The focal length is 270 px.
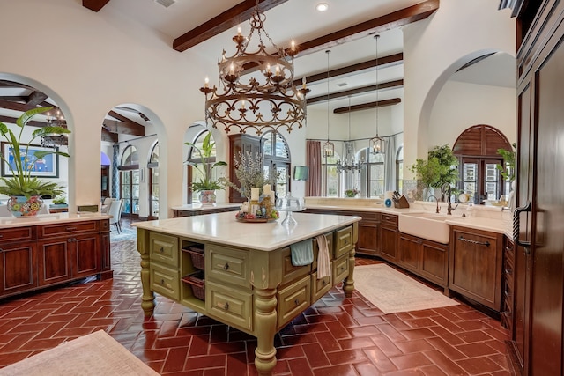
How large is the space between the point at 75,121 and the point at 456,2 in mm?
5579

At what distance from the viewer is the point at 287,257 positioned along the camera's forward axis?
2.01 meters

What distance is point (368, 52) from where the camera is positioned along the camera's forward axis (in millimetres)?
5637

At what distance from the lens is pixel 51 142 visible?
6.57 metres

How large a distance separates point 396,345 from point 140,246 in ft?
7.85

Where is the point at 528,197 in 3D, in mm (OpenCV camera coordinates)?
(1410, 56, 1556)

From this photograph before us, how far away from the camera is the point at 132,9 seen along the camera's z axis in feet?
13.7

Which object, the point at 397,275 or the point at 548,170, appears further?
the point at 397,275

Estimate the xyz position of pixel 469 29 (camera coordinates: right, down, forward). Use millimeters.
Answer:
(2489, -2109, 3611)

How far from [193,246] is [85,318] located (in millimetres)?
1345

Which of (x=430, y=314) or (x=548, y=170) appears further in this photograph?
(x=430, y=314)

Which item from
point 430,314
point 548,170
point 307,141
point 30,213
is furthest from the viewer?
point 307,141

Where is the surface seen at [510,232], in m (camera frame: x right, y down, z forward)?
(2.00, 0.39, 2.38)

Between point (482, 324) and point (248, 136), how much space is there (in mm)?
5104

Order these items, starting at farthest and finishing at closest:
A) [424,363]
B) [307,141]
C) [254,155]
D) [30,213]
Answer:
[307,141]
[254,155]
[30,213]
[424,363]

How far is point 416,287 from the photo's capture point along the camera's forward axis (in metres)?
3.39

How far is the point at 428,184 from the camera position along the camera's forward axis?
14.6 ft

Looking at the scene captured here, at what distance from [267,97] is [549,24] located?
1875 millimetres

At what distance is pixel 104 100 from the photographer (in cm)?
408

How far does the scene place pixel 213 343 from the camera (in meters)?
2.19

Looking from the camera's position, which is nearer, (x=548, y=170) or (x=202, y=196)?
(x=548, y=170)

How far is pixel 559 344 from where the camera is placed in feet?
3.58

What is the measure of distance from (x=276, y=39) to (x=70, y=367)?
528 cm
